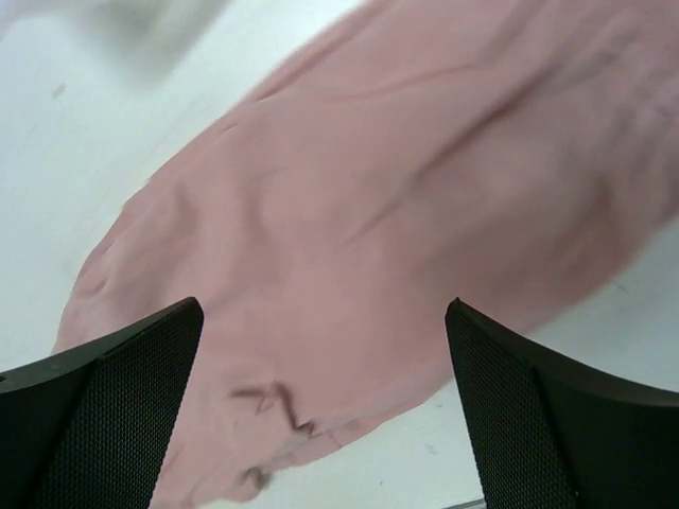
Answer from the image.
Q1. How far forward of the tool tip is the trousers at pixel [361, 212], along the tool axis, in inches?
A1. approximately 4.0 inches

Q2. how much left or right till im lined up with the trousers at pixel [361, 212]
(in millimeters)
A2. 19 millimeters right

